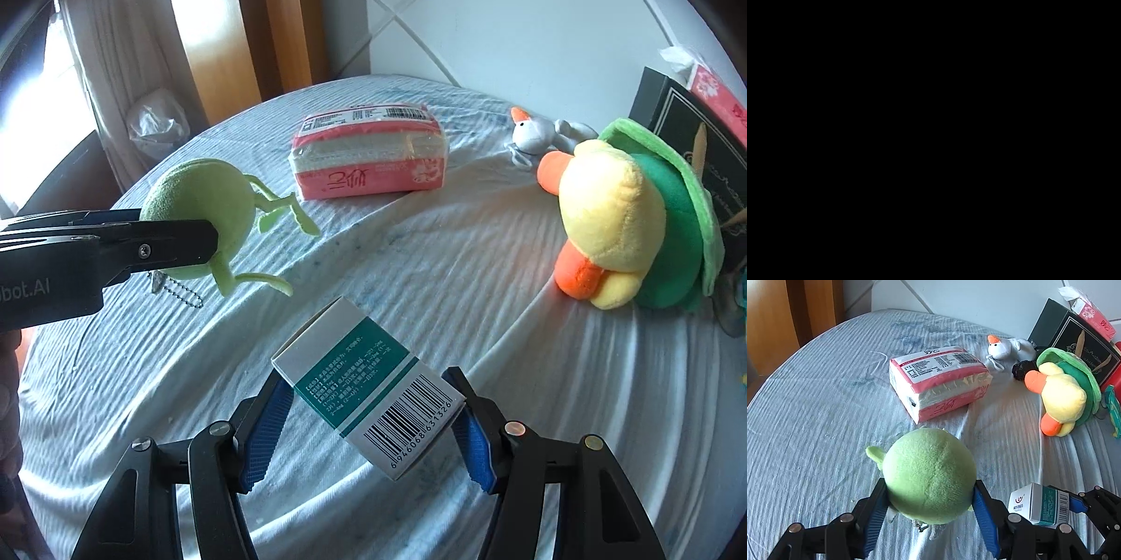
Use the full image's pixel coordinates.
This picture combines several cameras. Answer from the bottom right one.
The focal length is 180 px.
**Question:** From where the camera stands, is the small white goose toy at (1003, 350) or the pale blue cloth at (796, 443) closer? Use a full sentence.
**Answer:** Of the small white goose toy at (1003, 350) and the pale blue cloth at (796, 443), the camera is closer to the pale blue cloth.

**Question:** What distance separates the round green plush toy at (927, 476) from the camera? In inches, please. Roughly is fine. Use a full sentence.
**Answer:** In this image, the depth of the round green plush toy at (927, 476) is roughly 4 inches.

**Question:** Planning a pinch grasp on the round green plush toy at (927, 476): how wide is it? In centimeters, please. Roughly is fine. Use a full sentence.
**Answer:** The span of the round green plush toy at (927, 476) from edge to edge is 6 centimeters.

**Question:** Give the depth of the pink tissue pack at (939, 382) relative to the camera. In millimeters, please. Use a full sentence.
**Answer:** From where the picture was taken, the pink tissue pack at (939, 382) is about 200 millimeters away.

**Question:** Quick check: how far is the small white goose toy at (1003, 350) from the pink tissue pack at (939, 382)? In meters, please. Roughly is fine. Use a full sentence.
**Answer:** Measured point to point, the small white goose toy at (1003, 350) and the pink tissue pack at (939, 382) are 0.22 meters apart.

